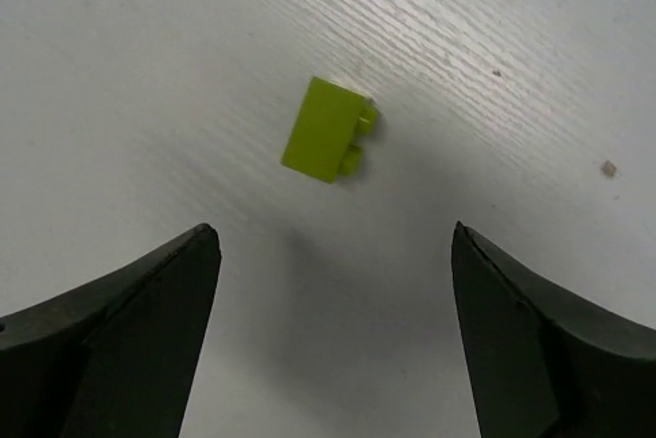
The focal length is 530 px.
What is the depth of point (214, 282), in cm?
14.6
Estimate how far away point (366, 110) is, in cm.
18.0
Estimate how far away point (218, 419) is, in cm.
23.2
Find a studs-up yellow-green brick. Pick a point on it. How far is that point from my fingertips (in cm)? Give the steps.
Where the fingertips would meet: pixel (334, 238), depth ≈ 14.9 cm
Studs-up yellow-green brick: pixel (336, 115), depth ≈ 17.6 cm
Ahead = object depth - fingertip depth = 17.6 - 14.9 = 2.7 cm
Right of the fingertips ≈ 0.0 cm
Down from the fingertips ≈ -3.7 cm
Distance = √(ahead² + right² + down²) = √(2.7² + 0.0² + (-3.7)²) = 4.6 cm
